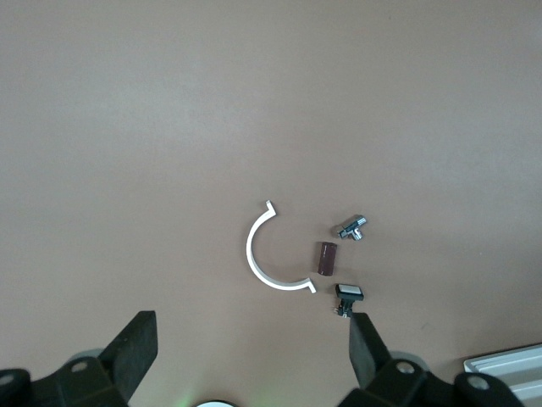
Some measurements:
The z-distance from the camera to the surface at (x=255, y=131) is six hundred twenty-four millimetres.
Compared with the surface at (x=98, y=39), the surface at (x=328, y=383) is farther from the lens by ninety-one millimetres.
Along the camera's viewing axis, the surface at (x=9, y=285) is six hundred seventy millimetres out.
Seen from the camera, the surface at (x=168, y=129) lies at a depth of six hundred twenty-five millimetres.
The surface at (x=11, y=163) has a depth from the camera of six hundred thirty-five millimetres.
The photo places the surface at (x=412, y=97) at a depth of six hundred twelve millimetres.
